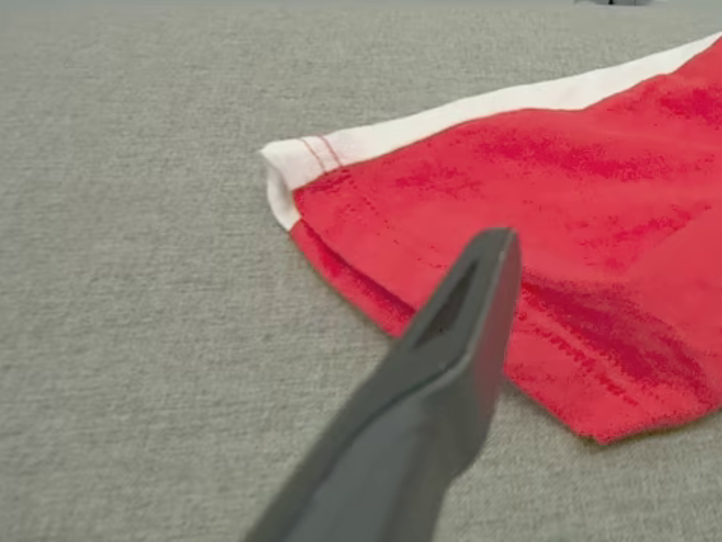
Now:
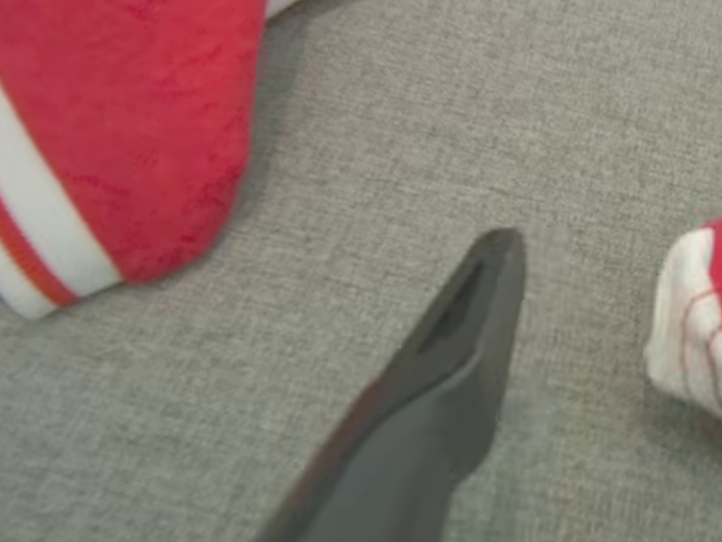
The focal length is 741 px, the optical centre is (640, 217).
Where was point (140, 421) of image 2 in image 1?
out of view
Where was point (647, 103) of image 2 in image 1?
[75, 503]
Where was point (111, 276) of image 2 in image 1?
out of view
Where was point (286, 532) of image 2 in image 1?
on the gripper
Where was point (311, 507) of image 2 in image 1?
on the gripper
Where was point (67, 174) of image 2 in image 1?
out of view
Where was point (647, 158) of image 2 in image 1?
out of view
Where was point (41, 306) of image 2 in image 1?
out of view
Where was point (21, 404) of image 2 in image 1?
out of view
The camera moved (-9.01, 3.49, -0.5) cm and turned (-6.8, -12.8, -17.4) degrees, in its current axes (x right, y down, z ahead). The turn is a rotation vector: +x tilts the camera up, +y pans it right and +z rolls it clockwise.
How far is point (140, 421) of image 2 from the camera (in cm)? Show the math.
Same point in image 1: out of view, so can't triangulate
Depth ≈ 11.9 cm
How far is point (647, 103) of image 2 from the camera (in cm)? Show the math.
Same point in image 1: (75, 503)
Lens distortion: too large to triangulate
Depth ≈ 17.7 cm
